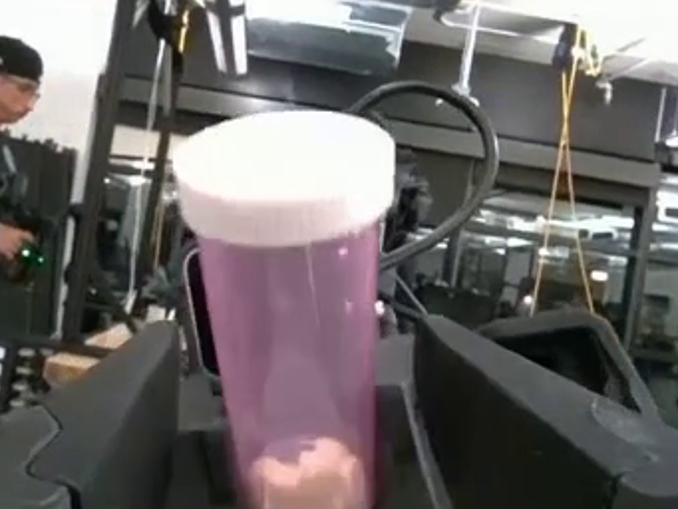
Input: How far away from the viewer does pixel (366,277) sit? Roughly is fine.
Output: 90 millimetres
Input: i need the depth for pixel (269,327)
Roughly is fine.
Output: 88 millimetres
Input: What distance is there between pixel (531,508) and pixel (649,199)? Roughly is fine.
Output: 4823 millimetres
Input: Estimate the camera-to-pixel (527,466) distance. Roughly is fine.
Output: 77 millimetres
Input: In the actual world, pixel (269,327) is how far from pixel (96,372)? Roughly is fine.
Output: 24 millimetres
